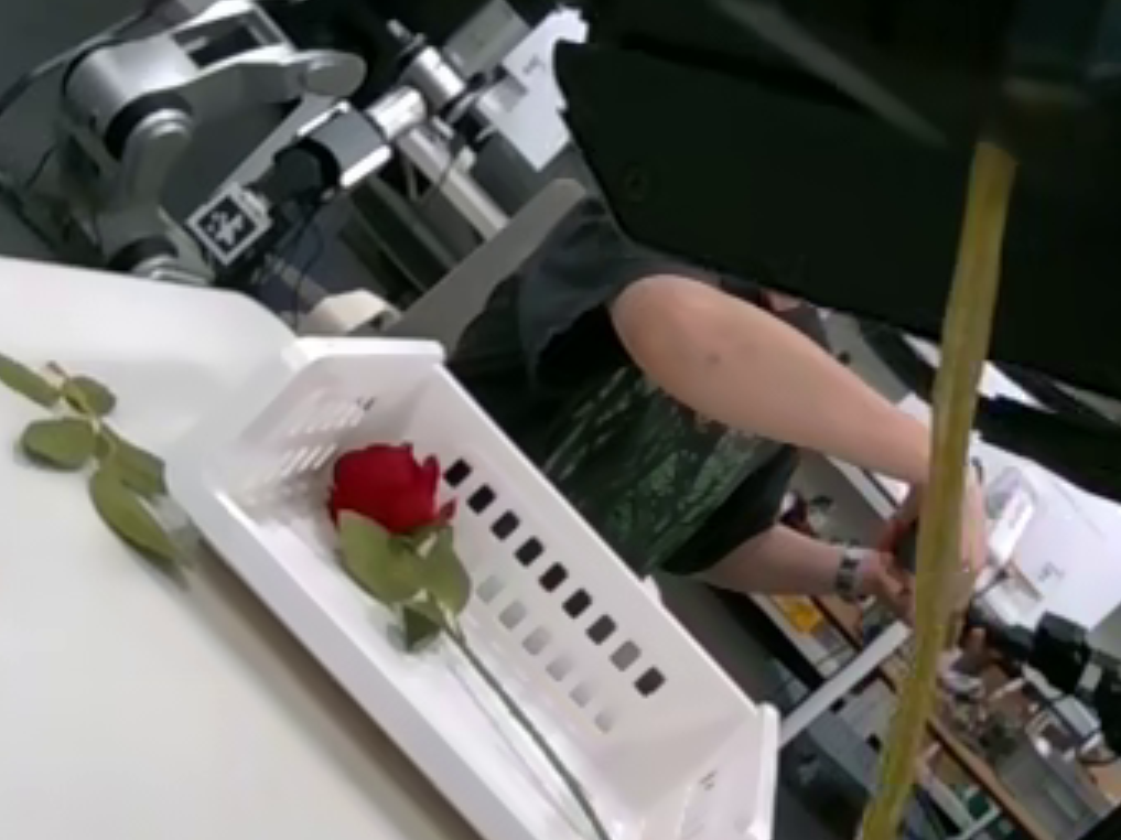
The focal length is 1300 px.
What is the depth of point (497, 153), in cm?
307.6
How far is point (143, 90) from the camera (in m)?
1.923
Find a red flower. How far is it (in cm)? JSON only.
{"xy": [388, 484], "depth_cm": 81.2}
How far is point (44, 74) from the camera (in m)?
3.317
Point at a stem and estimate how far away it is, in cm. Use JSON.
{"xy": [454, 633], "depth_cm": 82.4}
